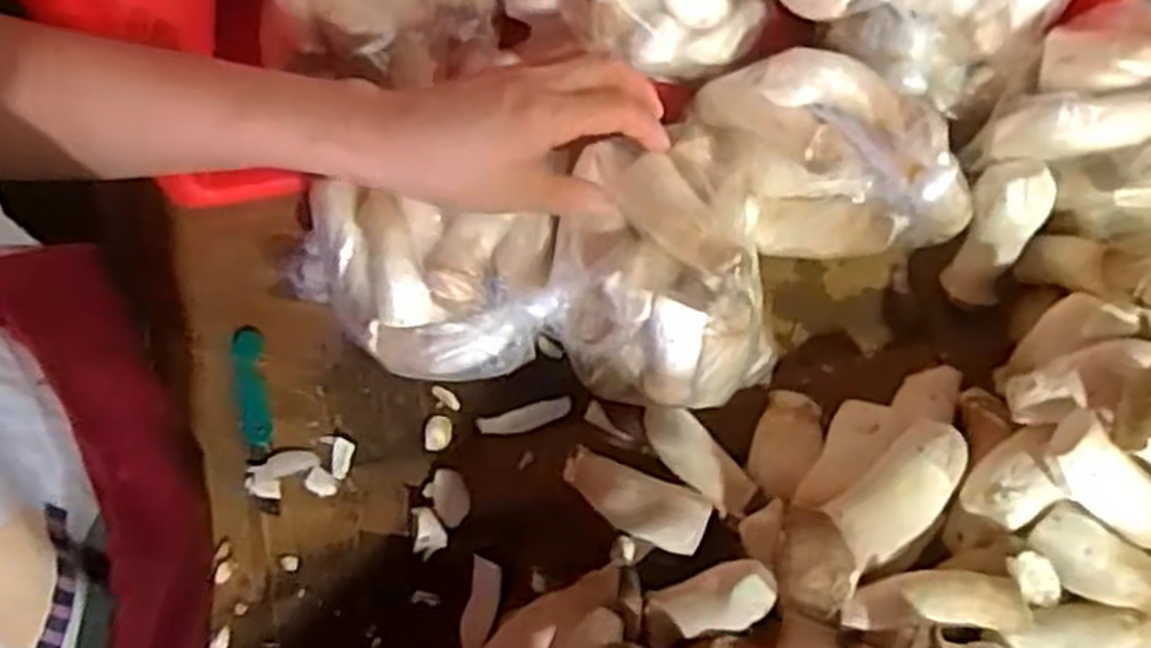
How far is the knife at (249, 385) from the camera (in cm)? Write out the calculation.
Edges: (243, 326), (258, 460)
Real size across the view ≈ 8.5 cm
Size in pixels = √((258 - 243)² + (460 - 326)²) = 135 px
Focal length ≈ 970 px
Depth = focal length · real size / size in pixels = 970 · 8.5 / 135 = 61.1 cm
